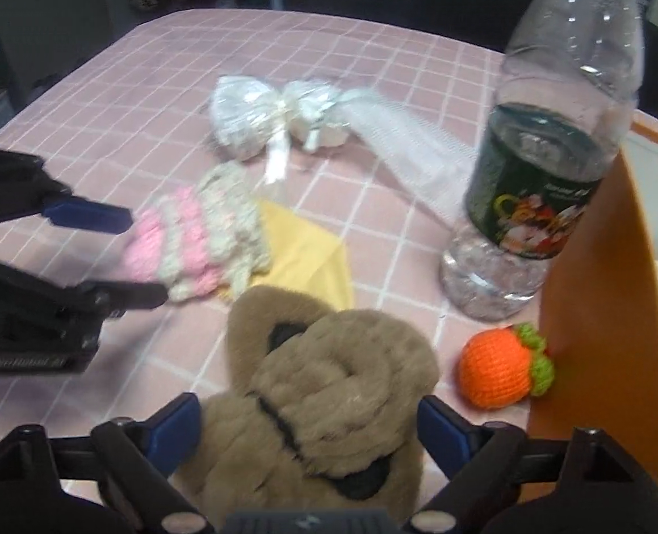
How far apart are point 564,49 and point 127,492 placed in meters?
0.183

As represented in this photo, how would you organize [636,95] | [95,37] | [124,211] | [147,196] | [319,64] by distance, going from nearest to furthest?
[636,95], [124,211], [147,196], [319,64], [95,37]

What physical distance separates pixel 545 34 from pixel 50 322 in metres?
0.218

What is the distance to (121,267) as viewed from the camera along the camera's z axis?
0.263 metres

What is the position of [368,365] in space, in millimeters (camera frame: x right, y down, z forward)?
(15, 36, 154)

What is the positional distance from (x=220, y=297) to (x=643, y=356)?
0.720ft

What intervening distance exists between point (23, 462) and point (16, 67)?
2.471 metres

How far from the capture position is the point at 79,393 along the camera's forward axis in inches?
8.13

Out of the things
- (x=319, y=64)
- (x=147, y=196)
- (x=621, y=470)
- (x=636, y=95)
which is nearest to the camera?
(x=621, y=470)

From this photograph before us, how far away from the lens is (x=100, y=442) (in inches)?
3.27

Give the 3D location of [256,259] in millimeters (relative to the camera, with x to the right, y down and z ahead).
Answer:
(-42, -5, 249)

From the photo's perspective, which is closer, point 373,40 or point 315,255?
point 315,255

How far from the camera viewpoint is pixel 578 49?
119 mm

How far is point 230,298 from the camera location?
246 mm

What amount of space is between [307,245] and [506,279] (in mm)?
125

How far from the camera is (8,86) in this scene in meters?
1.632

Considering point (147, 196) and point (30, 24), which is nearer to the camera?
point (147, 196)

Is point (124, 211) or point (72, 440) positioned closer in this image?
point (72, 440)

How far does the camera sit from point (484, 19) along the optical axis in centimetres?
52.3

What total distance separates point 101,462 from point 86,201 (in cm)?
17.0

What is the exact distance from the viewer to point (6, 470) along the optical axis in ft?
0.208

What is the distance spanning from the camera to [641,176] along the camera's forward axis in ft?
0.718

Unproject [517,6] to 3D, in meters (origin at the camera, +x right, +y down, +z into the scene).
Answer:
(0.278, -0.388, 0.497)
